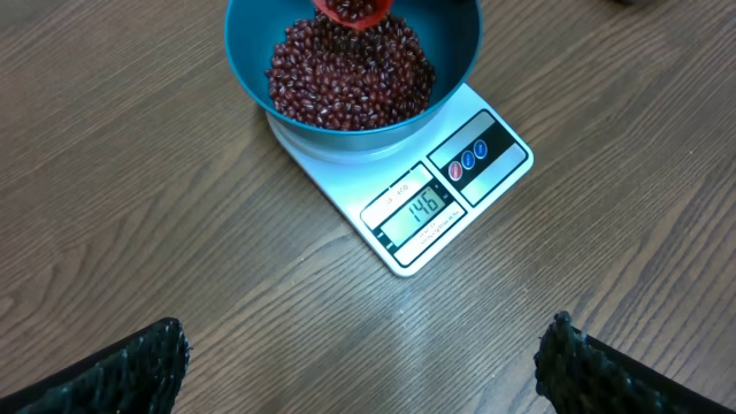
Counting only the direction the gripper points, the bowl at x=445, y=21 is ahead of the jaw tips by 24.4 centimetres.
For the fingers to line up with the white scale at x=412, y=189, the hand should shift 3.4 centimetres right.
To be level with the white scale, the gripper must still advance 20.0 centimetres.
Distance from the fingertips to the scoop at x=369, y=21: 21.6 centimetres.
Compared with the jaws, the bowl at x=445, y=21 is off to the right.
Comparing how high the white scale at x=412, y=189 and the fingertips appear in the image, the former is higher.
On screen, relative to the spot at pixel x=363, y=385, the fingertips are higher.
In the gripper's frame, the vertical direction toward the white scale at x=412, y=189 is down.
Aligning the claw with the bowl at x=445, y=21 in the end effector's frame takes 5.7 centimetres right and 7.6 centimetres up.
